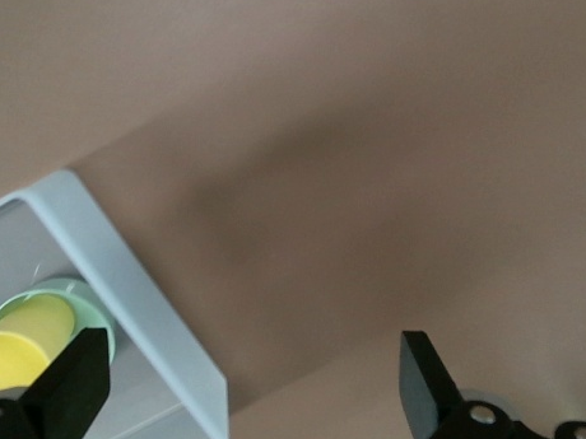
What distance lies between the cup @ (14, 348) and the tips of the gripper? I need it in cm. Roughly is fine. 33
